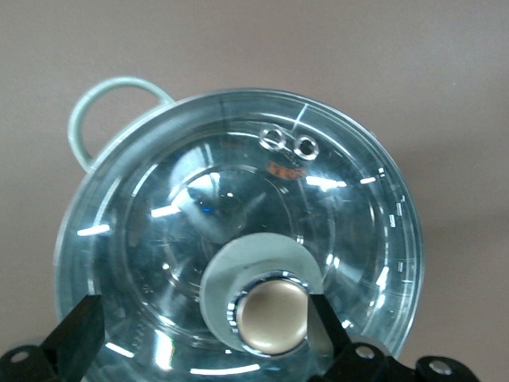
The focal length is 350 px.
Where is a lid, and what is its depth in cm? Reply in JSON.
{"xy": [230, 166], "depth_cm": 21.8}
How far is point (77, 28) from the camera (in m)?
0.32
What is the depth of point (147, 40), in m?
0.33
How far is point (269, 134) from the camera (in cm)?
21.1
